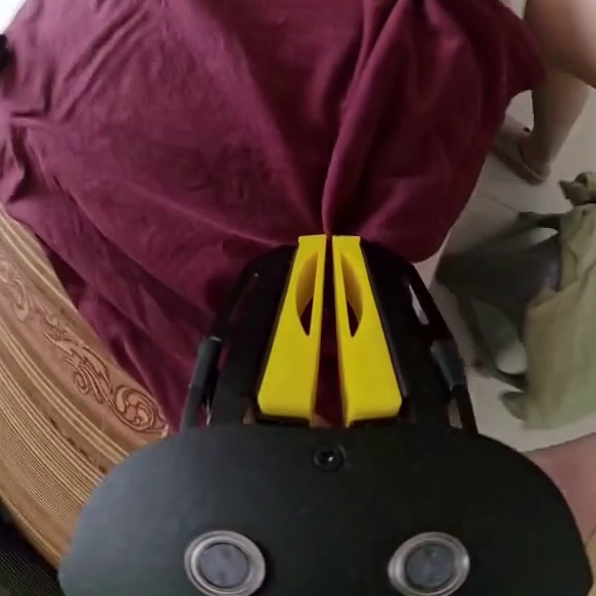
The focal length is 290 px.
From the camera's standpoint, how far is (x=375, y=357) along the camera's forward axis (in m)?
0.08

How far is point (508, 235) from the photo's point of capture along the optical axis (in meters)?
0.78

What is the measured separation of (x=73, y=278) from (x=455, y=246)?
94.0cm

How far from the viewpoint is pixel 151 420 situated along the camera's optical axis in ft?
0.89

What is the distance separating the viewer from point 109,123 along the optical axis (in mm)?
200

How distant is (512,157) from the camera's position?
0.71 meters

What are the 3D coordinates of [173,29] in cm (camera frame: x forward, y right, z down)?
(17.3, -12.4, -23.4)

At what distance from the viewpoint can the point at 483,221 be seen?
79.5 centimetres

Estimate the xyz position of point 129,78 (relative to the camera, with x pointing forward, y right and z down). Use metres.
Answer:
(0.190, -0.165, -0.191)

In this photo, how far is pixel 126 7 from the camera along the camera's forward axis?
170 mm

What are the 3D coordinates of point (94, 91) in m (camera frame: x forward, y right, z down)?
(0.199, -0.215, -0.191)

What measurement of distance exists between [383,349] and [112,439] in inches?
14.22

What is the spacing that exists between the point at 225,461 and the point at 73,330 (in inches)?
12.39

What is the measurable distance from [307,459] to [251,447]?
0.037 feet

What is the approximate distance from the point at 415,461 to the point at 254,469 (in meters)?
0.03

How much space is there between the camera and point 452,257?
30.98 inches

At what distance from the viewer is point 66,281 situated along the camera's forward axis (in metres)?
0.24
